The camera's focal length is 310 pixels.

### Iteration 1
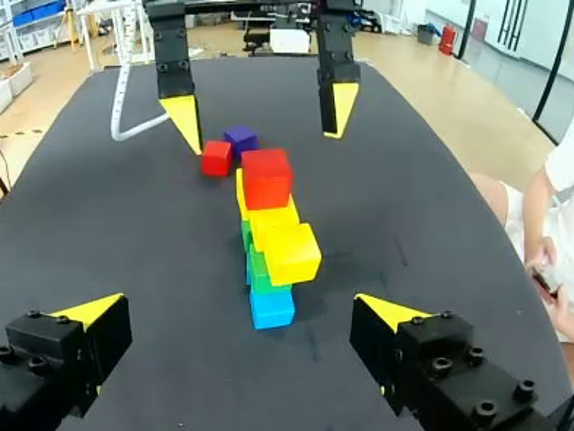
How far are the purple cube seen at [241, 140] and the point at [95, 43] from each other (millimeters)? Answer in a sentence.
It's about 3959 mm.
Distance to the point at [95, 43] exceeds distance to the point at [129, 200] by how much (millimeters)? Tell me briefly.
2539 mm, approximately.
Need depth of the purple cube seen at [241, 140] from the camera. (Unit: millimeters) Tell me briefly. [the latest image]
Approximately 371 mm.

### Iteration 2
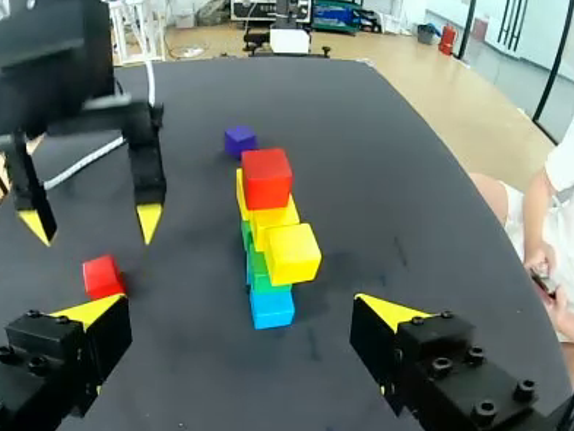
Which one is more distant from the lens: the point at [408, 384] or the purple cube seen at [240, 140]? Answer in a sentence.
The purple cube seen at [240, 140] is the farther one.
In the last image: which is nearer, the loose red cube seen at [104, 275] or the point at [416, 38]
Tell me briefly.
The loose red cube seen at [104, 275].
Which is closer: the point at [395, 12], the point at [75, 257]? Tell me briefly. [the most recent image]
Closer: the point at [75, 257]

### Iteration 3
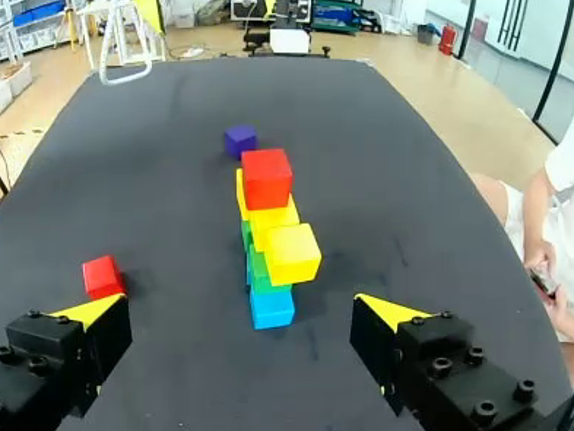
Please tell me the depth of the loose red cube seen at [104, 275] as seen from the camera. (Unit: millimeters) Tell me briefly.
228 mm or so.
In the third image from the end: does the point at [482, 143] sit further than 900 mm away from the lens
yes

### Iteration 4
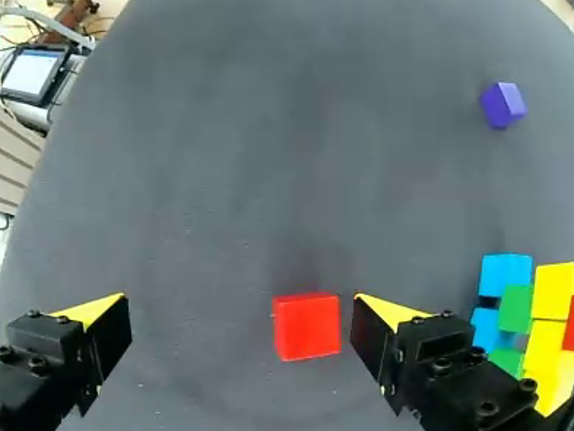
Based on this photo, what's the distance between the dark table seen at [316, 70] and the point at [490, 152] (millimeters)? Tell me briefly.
Best guess: 156 mm.
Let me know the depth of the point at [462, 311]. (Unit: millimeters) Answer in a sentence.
Its depth is about 185 mm.
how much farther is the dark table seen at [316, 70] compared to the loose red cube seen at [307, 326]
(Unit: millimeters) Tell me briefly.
Roughly 56 mm farther from the camera.
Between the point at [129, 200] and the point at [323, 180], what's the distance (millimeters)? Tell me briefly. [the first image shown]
Best guess: 234 mm.
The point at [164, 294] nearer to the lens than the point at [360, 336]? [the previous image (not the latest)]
no
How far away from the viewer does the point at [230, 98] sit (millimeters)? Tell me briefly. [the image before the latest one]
About 497 mm from the camera.
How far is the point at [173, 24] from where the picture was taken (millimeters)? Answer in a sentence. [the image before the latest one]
I'd say 3211 mm.
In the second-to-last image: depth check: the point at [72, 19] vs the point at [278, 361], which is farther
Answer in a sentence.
I think the point at [72, 19].
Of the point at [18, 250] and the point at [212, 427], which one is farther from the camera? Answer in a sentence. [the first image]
The point at [18, 250], it's more distant.
